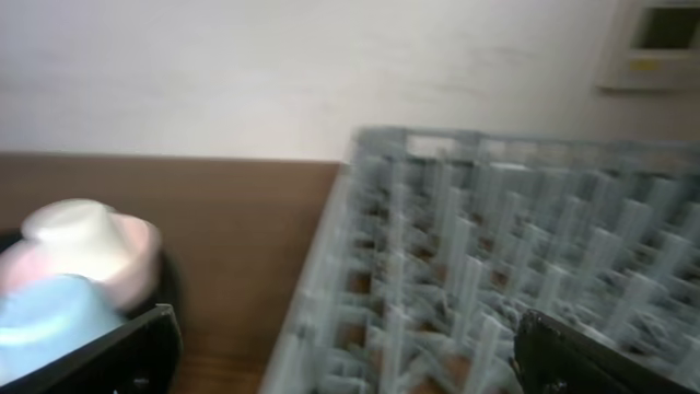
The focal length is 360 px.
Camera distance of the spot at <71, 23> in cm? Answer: 55.1 cm
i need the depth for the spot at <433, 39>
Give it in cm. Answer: 53.0 cm
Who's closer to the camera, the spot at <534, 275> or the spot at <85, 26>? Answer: the spot at <534, 275>
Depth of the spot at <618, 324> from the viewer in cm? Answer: 29.0 cm
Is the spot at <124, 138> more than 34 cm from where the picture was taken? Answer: yes
